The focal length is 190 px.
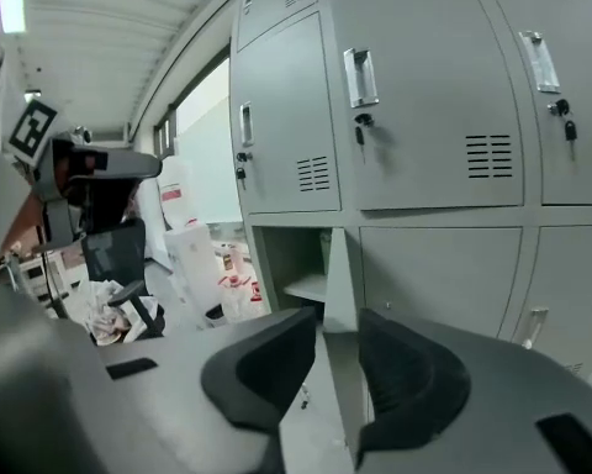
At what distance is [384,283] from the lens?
1.022 feet

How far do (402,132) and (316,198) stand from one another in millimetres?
191

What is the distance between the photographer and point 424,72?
0.166 m

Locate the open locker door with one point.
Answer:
(338,268)

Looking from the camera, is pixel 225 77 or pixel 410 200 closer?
pixel 410 200

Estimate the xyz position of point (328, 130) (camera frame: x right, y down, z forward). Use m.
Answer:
(0.052, -0.187, 0.291)

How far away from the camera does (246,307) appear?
115.3cm

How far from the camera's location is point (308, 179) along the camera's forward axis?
0.345 metres

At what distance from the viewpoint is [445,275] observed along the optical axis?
238 mm

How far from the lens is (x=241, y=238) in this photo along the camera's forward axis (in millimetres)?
1970

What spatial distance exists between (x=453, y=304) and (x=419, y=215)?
0.170 meters

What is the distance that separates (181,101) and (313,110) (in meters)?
3.130

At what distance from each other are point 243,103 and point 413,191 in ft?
1.452

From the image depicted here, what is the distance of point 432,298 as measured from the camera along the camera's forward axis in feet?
0.860

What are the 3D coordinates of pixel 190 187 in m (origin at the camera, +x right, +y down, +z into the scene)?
(-0.807, -0.356, 1.339)

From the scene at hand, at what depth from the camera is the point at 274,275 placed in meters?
0.559

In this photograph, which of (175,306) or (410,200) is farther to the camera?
(175,306)

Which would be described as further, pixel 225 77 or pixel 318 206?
pixel 225 77
